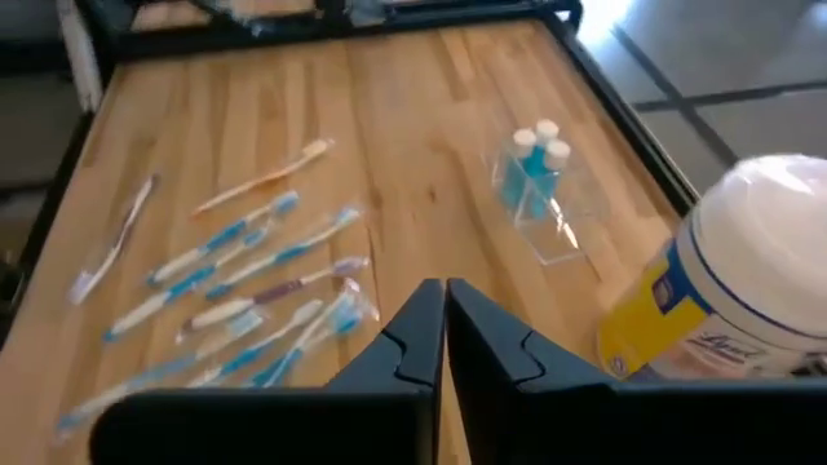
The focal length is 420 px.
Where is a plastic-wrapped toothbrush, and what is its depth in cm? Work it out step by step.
Position in the image: (349, 265)
Edges: (179, 331), (366, 257)
Span in pixels = √((366 − 179)² + (331 − 257)²) = 201 px
Physical span ≈ 19.6 cm
Distance = focal length × physical span ÷ span in pixels = 420 × 19.6 ÷ 201 = 41.0 cm
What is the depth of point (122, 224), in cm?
47.7
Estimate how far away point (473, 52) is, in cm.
67.7
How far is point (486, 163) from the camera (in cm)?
53.5
